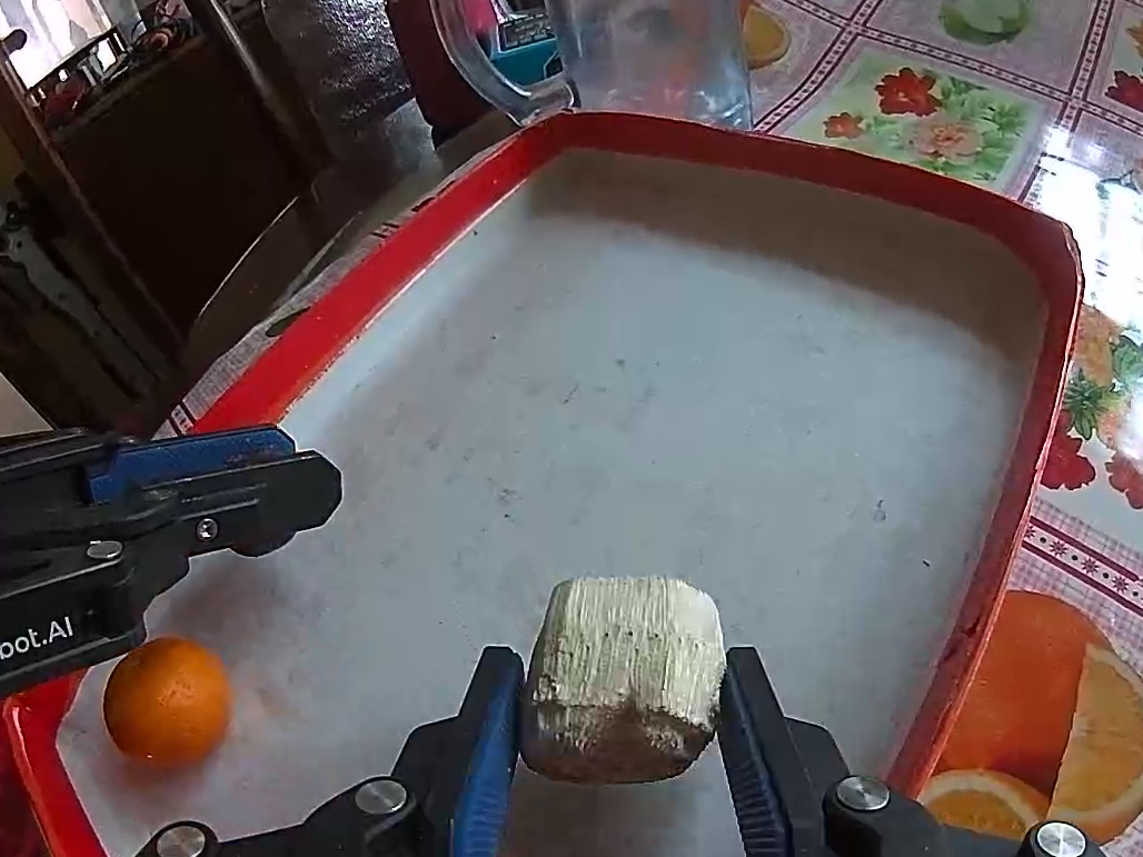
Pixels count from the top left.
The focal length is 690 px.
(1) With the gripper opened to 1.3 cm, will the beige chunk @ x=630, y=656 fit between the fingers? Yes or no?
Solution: No
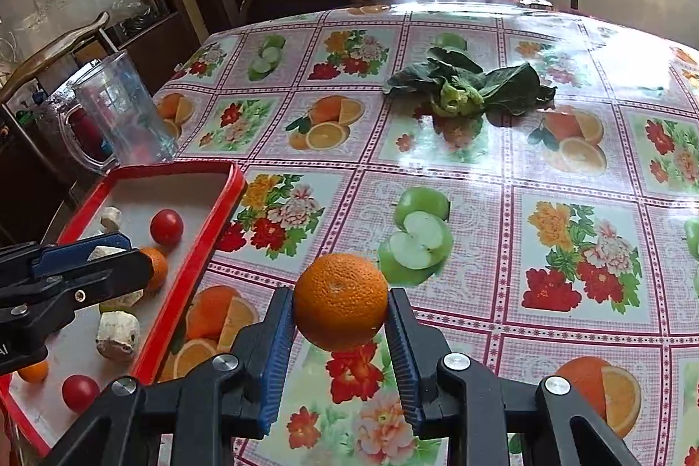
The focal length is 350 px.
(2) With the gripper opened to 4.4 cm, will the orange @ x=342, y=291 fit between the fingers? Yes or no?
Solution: Yes
